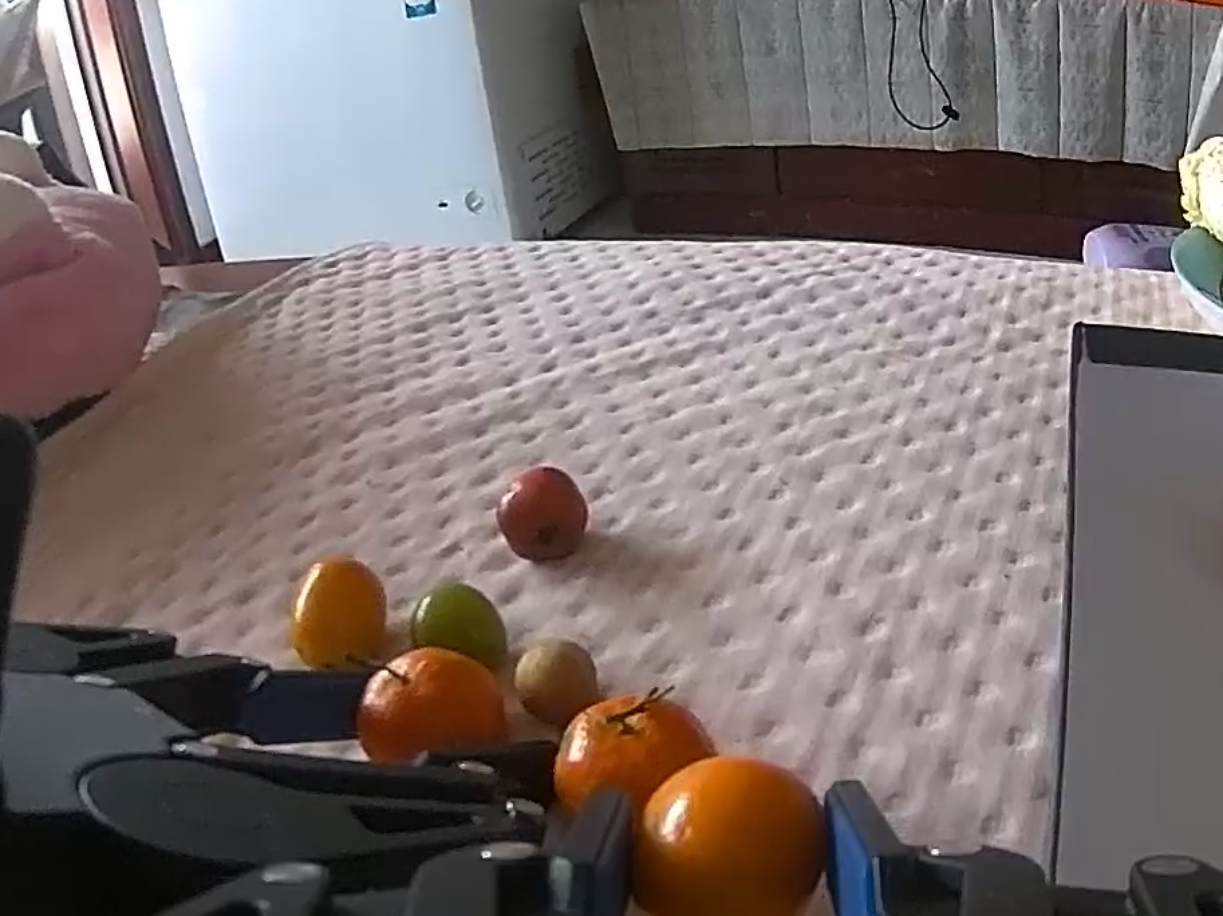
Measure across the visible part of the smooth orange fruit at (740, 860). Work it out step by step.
Real size: about 2.6 cm
Opposite edges: (644, 814), (811, 894)
Apparent size = sqrt((811 - 644)^2 + (894 - 814)^2) = 185 px
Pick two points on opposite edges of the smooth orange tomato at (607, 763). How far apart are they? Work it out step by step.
Real size: about 3.8 cm
Opposite edges: (560, 803), (679, 705)
Apparent size = sqrt((679 - 560)^2 + (803 - 705)^2) = 154 px
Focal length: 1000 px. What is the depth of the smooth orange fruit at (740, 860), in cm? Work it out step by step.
Distance from the camera = focal length * real size / apparent size = 1000 * 2.6 / 185 = 14.1 cm
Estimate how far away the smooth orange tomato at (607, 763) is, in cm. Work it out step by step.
Distance from the camera = focal length * real size / apparent size = 1000 * 3.8 / 154 = 24.7 cm
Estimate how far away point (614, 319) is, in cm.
49.8
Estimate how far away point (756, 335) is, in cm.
46.8
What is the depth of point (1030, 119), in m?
1.569
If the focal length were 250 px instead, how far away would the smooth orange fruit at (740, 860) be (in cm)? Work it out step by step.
Distance from the camera = focal length * real size / apparent size = 250 * 2.6 / 185 = 3.5 cm
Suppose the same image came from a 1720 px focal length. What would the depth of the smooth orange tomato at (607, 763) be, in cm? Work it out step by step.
Distance from the camera = focal length * real size / apparent size = 1720 * 3.8 / 154 = 42.4 cm
